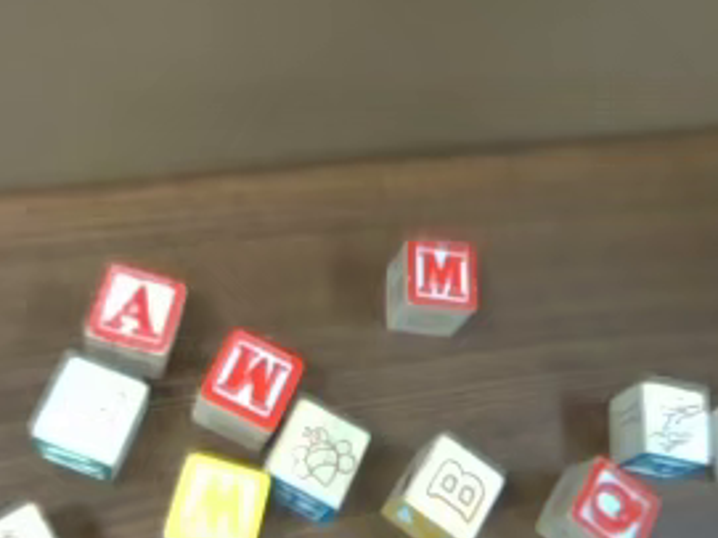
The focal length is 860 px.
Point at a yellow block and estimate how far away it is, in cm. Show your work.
Location: (221, 496)
Edge pixels: (177, 495), (261, 519)
Span in the image = sqrt((261 - 177)**2 + (519 - 495)**2) = 87 px
Physical span ~ 2.9 cm
Distance = focal length * physical span / span in the image = 860 * 2.9 / 87 = 28.7 cm
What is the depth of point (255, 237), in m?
0.37
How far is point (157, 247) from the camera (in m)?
0.36
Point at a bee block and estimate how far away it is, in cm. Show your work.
Location: (316, 457)
Edge pixels: (291, 506), (338, 414)
Span in the image = sqrt((338 - 291)**2 + (506 - 414)**2) = 103 px
Physical span ~ 3.6 cm
Distance = focal length * physical span / span in the image = 860 * 3.6 / 103 = 30.1 cm
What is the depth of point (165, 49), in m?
0.31
